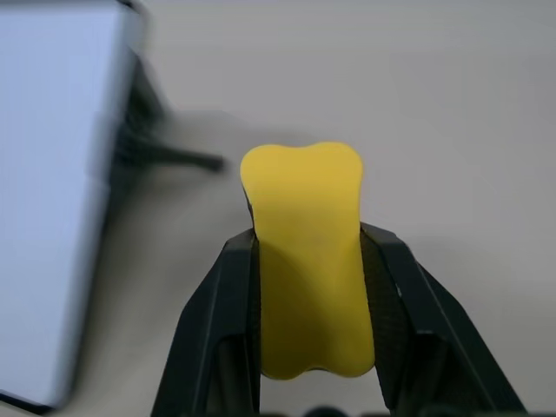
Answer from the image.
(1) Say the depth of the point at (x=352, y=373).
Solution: 8 centimeters
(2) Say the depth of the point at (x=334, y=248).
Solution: 9 centimeters
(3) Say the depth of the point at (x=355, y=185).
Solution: 9 centimeters
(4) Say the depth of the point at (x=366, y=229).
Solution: 9 centimeters
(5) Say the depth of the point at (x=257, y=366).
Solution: 7 centimeters
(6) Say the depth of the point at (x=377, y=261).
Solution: 8 centimeters
